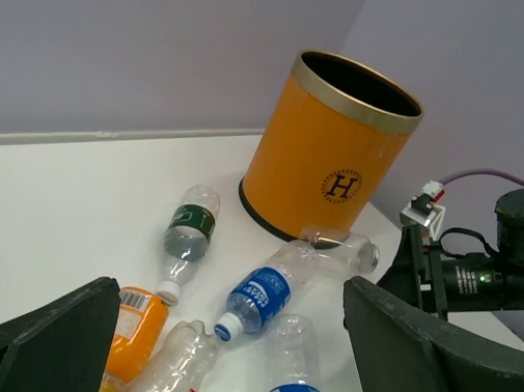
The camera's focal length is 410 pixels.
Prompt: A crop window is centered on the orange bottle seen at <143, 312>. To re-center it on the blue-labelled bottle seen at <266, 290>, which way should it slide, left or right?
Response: right

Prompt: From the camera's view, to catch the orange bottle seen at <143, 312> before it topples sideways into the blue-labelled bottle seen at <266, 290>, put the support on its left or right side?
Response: right

